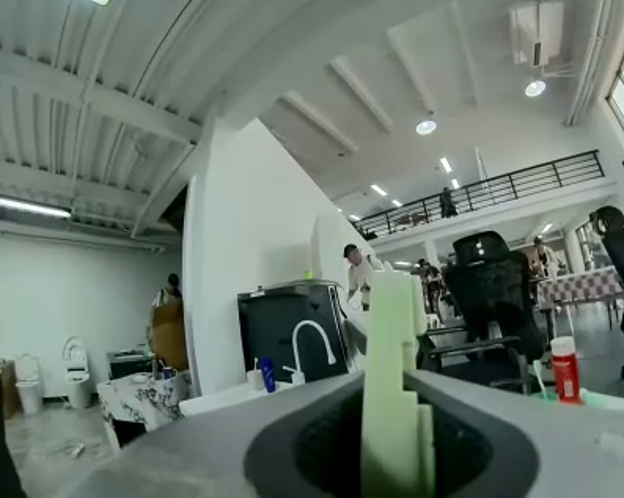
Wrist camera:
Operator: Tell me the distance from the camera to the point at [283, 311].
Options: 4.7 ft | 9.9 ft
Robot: 4.7 ft
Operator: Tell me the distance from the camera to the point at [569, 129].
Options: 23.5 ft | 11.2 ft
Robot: 11.2 ft
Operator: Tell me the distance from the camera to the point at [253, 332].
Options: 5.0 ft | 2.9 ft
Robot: 5.0 ft
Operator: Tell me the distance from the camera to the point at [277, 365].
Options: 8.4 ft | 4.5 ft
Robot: 4.5 ft
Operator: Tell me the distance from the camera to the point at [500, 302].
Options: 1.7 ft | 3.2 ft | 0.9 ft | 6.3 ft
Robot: 3.2 ft
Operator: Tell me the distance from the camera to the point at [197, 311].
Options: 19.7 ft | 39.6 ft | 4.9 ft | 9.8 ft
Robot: 4.9 ft
